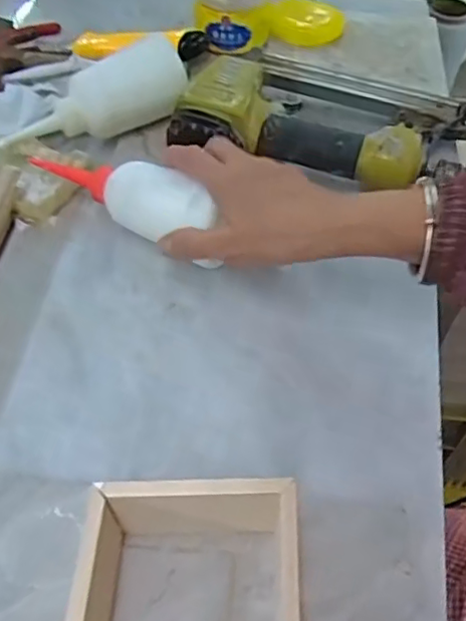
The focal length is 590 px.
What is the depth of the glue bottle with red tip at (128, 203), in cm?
44.4
